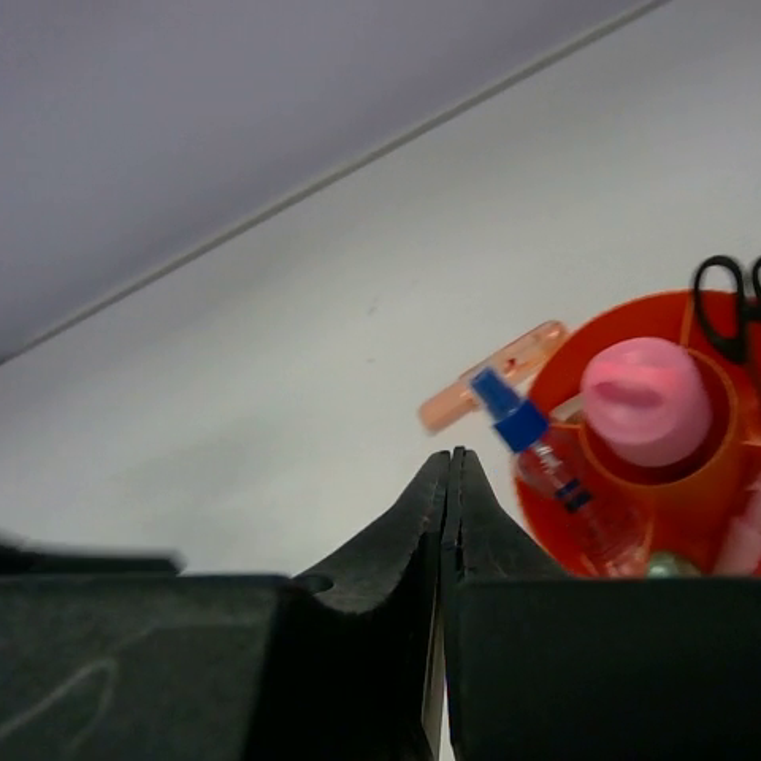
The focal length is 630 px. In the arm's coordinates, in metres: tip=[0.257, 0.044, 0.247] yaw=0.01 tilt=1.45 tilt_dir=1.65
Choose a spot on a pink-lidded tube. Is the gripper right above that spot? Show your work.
Pink-lidded tube: pixel (530, 349)
Spot straight below the gripper: (677, 629)
Offset right in the image ~ -0.063 m
Offset up in the image ~ 0.184 m
Image right, in the arm's axes = (cos(yaw), sin(yaw)) = (cos(0.01), sin(0.01)) = (1.000, 0.010)
Image up, in the arm's axes = (-sin(yaw), cos(yaw)) = (-0.010, 1.000)
Move = offset right * image right + offset up * image up = -0.063 * (1.000, 0.010) + 0.184 * (-0.010, 1.000) = (-0.065, 0.183) m
Goal = tip + move = (0.257, 0.044) + (-0.065, 0.183) = (0.192, 0.227) m
Length of the move = sqrt((-0.065)**2 + 0.183**2) = 0.194 m
Lined up (within 0.02 m)? 0.194 >= 0.02, so no
